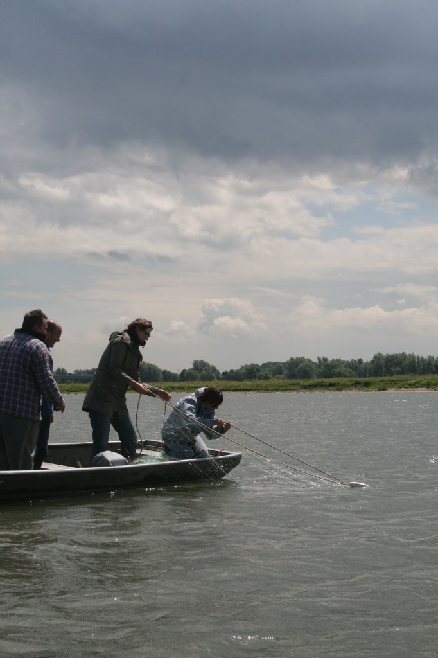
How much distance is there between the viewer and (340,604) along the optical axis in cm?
532

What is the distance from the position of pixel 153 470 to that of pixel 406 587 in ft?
16.6

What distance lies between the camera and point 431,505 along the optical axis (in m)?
9.86

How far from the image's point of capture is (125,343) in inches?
389

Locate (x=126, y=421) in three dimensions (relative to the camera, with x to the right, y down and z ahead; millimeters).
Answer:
(-1420, 1420, 10578)

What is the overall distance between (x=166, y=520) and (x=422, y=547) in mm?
3068

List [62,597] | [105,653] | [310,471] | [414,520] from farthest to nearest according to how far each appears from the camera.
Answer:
[310,471]
[414,520]
[62,597]
[105,653]

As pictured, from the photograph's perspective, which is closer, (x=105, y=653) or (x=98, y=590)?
(x=105, y=653)

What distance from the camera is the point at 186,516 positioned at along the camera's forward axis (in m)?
8.77

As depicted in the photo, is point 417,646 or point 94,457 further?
point 94,457

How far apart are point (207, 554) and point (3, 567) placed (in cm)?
196

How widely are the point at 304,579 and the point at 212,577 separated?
809 mm

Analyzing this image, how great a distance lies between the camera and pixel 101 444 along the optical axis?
1005 cm

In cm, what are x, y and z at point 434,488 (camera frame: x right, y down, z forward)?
(361, 268, 1152)

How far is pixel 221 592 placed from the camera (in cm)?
560

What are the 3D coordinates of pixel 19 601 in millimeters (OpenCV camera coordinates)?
(-1523, 2082, 5242)

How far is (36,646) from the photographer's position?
14.5ft

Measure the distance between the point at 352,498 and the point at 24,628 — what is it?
6689 mm

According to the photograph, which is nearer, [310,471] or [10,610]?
[10,610]

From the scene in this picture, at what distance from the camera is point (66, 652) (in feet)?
14.3

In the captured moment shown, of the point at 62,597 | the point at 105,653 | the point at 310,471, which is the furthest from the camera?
the point at 310,471

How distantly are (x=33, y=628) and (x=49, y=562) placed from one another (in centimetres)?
179

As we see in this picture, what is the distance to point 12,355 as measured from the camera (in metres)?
8.34
